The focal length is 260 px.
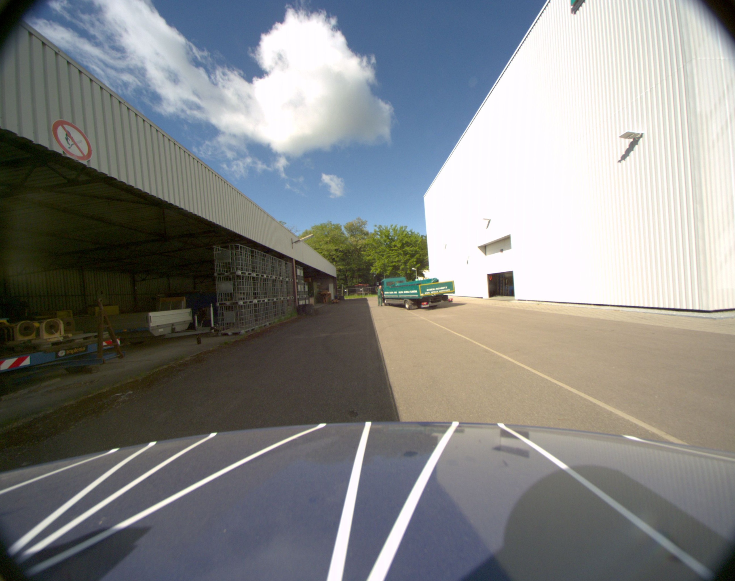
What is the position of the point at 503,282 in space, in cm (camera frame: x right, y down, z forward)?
(1226, -96, 2347)

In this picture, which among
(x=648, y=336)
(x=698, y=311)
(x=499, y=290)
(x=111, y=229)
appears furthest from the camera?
(x=499, y=290)

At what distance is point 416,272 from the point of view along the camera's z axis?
52704 millimetres

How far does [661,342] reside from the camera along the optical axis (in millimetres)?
5859

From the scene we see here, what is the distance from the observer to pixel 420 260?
53.2 meters

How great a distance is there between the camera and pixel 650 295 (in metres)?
8.71

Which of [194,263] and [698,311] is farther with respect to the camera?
[194,263]

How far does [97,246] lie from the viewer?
1350cm

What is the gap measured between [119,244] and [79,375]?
12839mm

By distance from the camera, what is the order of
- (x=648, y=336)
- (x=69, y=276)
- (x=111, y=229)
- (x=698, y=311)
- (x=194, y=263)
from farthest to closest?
(x=194, y=263), (x=69, y=276), (x=111, y=229), (x=698, y=311), (x=648, y=336)

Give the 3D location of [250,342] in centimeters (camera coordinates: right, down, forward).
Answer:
(-417, 173, 909)

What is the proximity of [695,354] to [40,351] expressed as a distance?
39.7ft

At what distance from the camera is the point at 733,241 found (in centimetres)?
725

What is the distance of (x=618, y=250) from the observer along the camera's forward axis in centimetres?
968

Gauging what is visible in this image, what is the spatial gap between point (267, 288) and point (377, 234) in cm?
4771

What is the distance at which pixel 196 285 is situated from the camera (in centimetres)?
2896

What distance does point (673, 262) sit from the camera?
8.01m

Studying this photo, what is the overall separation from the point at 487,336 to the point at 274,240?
1128 cm

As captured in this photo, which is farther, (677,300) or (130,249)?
(130,249)

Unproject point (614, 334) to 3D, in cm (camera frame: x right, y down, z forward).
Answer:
(660, 109, 694)

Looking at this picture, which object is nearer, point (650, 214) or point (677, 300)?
point (677, 300)

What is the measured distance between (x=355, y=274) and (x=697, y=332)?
208 feet

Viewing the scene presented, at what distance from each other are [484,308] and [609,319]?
692 cm
